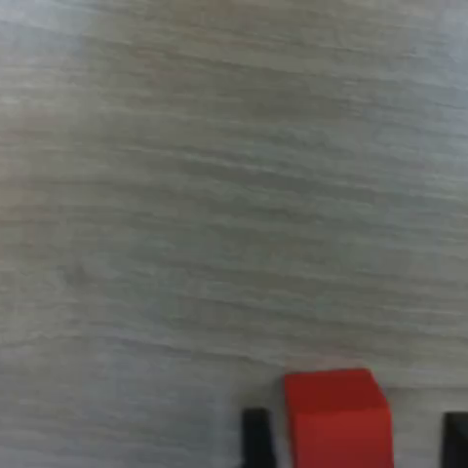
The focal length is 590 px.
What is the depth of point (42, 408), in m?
0.176
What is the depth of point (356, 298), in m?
0.172
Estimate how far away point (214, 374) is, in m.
0.175
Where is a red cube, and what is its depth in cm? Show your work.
Location: (338, 409)
Edge pixels: (289, 425), (390, 416)
Size in the image = √((390 − 289)² + (425 − 416)²) = 101 px
Real size ≈ 2.5 cm
Distance from the camera = focal length × real size ÷ size in the image = 590 × 2.5 ÷ 101 = 14.6 cm
